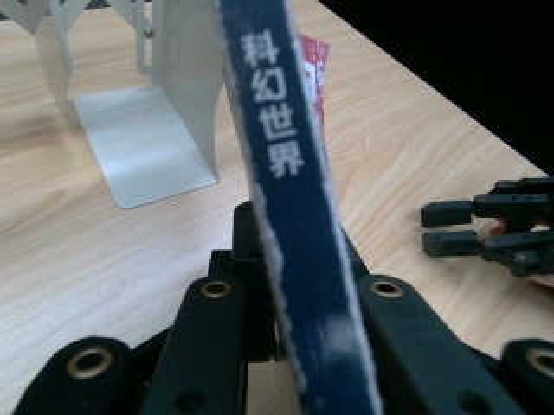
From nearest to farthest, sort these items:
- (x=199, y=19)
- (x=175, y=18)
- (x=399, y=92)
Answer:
(x=199, y=19), (x=175, y=18), (x=399, y=92)

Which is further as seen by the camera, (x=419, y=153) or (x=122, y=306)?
(x=419, y=153)

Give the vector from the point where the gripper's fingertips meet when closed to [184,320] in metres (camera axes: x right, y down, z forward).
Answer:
(-0.015, 0.012, -0.050)

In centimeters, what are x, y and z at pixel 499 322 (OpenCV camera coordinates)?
(17.4, 9.1, 31.1)

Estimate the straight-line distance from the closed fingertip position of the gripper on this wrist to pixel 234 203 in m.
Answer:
0.196

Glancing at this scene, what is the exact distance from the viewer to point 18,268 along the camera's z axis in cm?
22.6

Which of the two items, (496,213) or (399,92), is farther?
(399,92)

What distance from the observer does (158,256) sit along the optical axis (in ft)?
0.852

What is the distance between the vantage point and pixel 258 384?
22.9cm

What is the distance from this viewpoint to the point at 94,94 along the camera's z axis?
336 mm

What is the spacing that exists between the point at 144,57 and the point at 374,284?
13.12 inches

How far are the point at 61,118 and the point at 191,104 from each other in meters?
0.113

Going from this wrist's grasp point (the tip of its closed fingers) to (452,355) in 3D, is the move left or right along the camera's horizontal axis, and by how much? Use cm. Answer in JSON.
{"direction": "right", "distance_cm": 2.7}

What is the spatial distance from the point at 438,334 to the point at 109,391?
0.169 ft

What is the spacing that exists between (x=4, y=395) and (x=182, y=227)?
14.6cm

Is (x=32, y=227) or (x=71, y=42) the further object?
(x=71, y=42)

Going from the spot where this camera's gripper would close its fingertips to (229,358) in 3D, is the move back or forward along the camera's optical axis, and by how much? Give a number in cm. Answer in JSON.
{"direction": "back", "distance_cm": 5.8}

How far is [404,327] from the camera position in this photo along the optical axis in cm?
6.5

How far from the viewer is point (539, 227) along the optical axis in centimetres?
32.5

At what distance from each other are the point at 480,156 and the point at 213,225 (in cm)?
32.6

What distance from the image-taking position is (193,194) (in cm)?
30.0

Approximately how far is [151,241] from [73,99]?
0.544 ft

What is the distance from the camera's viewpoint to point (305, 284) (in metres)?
0.050

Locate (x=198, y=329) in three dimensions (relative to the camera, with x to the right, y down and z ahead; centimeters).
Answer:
(-1.3, 2.0, 6.2)

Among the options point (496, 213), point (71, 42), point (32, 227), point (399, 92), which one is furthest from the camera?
point (399, 92)

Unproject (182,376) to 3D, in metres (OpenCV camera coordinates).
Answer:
(-0.013, 0.024, 0.052)

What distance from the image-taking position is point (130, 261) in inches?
9.90
